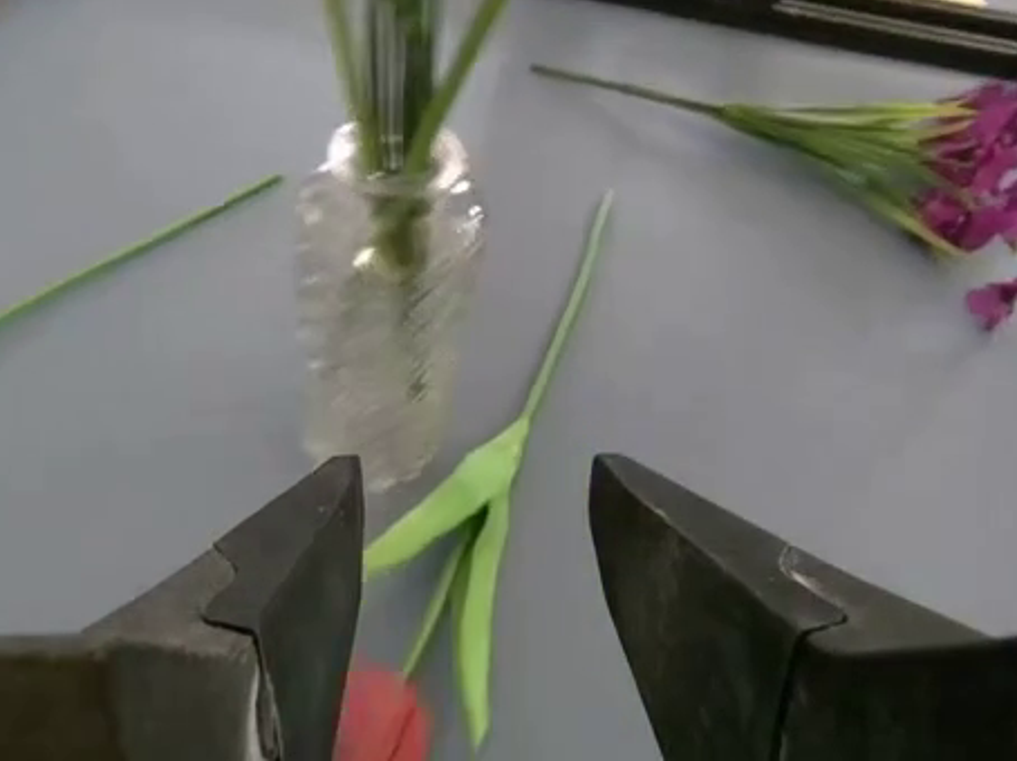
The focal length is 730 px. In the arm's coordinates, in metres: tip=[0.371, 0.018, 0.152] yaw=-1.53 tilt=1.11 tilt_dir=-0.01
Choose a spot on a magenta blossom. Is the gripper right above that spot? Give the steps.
Magenta blossom: at (993, 301)
Where the gripper would land: (399, 732)
Error right in the image ≈ 0.293 m
Error up in the image ≈ 0.207 m
Image right, in the arm's axes = (cos(yaw), sin(yaw)) = (cos(-1.53), sin(-1.53)) = (0.041, -0.999)
Image up, in the arm's axes = (-sin(yaw), cos(yaw)) = (0.999, 0.041)
Move = error right × image right + error up × image up = 0.293 × (0.041, -0.999) + 0.207 × (0.999, 0.041) = (0.219, -0.284) m
Goal = tip + move = (0.371, 0.018) + (0.219, -0.284) = (0.590, -0.266) m
Length of the move = √(0.219² + (-0.284)²) = 0.359 m
Lined up (within 0.02 m)? 0.359 ≥ 0.02, so no
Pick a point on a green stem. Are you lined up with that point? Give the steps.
Green stem: at (635, 90)
Where the gripper would land: (399, 732)
Error right in the image ≈ 0.145 m
Error up in the image ≈ 0.384 m
Image right, in the arm's axes = (cos(yaw), sin(yaw)) = (cos(-1.53), sin(-1.53)) = (0.041, -0.999)
Image up, in the arm's axes = (-sin(yaw), cos(yaw)) = (0.999, 0.041)
Move = error right × image right + error up × image up = 0.145 × (0.041, -0.999) + 0.384 × (0.999, 0.041) = (0.390, -0.129) m
Goal = tip + move = (0.371, 0.018) + (0.390, -0.129) = (0.761, -0.111) m
Length of the move = √(0.390² + (-0.129)²) = 0.411 m
Lined up (within 0.02 m)? 0.411 ≥ 0.02, so no
